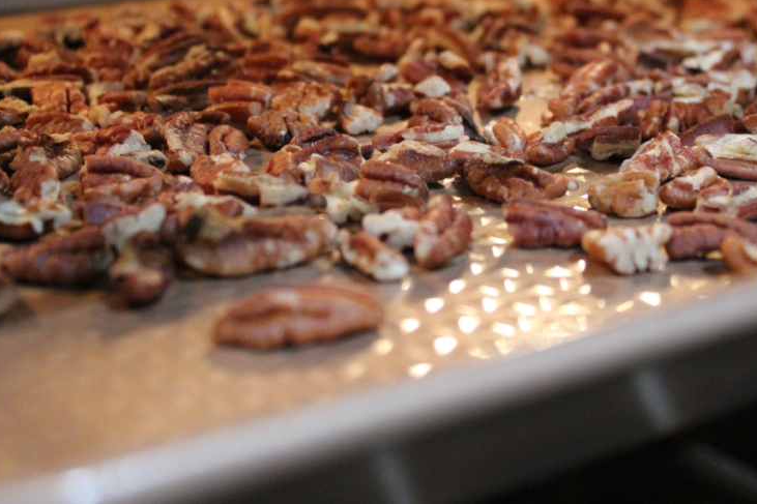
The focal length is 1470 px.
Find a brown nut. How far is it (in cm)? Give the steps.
Position in the image: (298, 317)
Opposite edges: (215, 327), (381, 306)
Span in pixels = sqrt((381 - 215)^2 + (327 - 306)^2) = 167 px
Actual span ≈ 3.0 cm
Depth = focal length * actual span / span in pixels = 1470 * 3.0 / 167 = 26.4 cm
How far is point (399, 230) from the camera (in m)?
0.30
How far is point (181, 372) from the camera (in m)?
0.26
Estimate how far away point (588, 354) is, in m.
0.24
